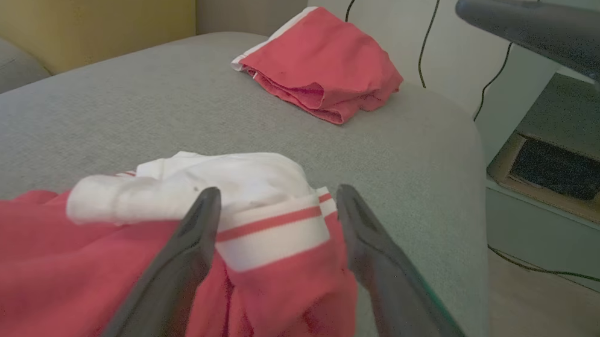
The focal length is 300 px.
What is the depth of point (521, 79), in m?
0.615
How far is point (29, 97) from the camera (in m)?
0.288
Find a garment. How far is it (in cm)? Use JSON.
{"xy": [321, 65], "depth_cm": 35.4}
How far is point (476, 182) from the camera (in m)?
0.306
